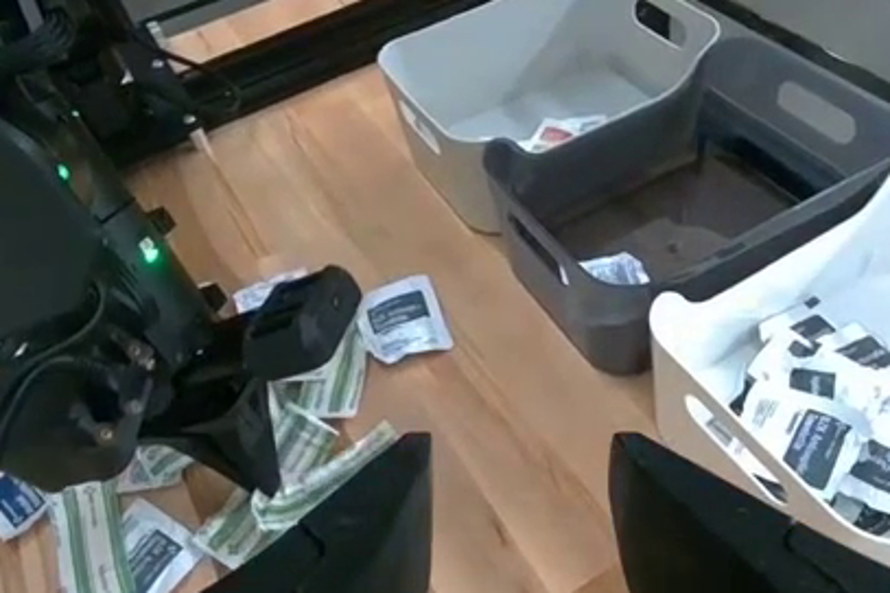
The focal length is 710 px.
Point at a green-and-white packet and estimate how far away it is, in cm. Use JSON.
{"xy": [84, 508], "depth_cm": 37.0}
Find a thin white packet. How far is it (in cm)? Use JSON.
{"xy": [403, 329], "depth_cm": 41.8}
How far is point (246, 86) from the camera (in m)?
0.60
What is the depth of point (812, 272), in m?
0.37
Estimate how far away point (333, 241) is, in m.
0.48
